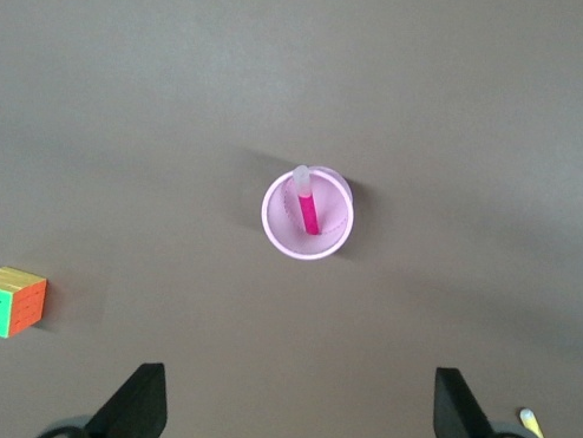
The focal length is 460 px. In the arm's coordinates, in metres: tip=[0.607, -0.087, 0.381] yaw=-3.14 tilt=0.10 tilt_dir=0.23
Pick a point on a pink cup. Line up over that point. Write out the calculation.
Pink cup: pixel (308, 216)
Where the gripper would land: (352, 237)
Offset right in the image ≈ -0.044 m
Offset up in the image ≈ 0.031 m
Image right, in the arm's axes = (cos(yaw), sin(yaw)) = (cos(-3.14), sin(-3.14)) = (-1.000, -0.002)
Image up, in the arm's axes = (-sin(yaw), cos(yaw)) = (0.002, -1.000)
Move = offset right × image right + offset up × image up = -0.044 × (-1.000, -0.002) + 0.031 × (0.002, -1.000) = (0.044, -0.031) m
Target = tip + move = (0.607, -0.087) + (0.044, -0.031) = (0.651, -0.118) m
Distance to move = √(0.044² + (-0.031)²) = 0.054 m
Already lined up (within 0.02 m)? 0.054 ≥ 0.02, so no
